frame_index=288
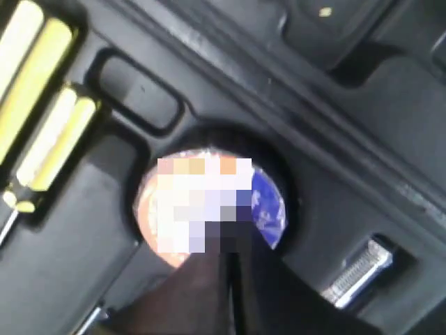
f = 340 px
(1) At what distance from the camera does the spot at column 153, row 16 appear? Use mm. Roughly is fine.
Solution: About 102 mm.
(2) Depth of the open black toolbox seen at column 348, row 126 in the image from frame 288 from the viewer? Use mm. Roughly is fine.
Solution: It's 106 mm away.
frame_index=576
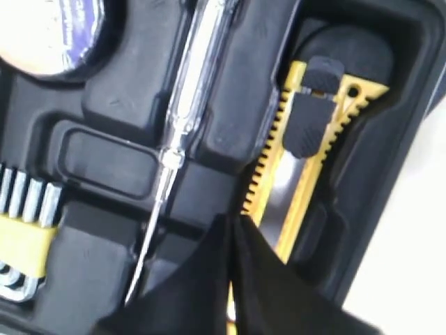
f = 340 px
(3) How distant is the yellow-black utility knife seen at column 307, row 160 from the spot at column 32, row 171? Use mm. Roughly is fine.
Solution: About 116 mm apart.
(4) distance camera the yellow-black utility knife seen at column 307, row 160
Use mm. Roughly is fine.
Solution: Approximately 136 mm.
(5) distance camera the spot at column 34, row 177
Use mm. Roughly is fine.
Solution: Approximately 147 mm.
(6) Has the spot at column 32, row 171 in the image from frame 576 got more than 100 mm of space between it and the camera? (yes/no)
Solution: Yes.
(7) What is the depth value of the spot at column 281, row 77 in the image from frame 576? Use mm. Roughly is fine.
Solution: The spot at column 281, row 77 in the image from frame 576 sits about 131 mm away.
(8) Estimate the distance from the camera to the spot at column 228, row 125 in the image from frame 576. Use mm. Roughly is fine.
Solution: Depth: 131 mm.
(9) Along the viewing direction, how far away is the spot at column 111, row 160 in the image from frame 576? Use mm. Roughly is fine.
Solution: Depth: 151 mm.
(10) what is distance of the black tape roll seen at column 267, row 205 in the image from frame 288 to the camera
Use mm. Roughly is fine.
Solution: 113 mm, roughly.
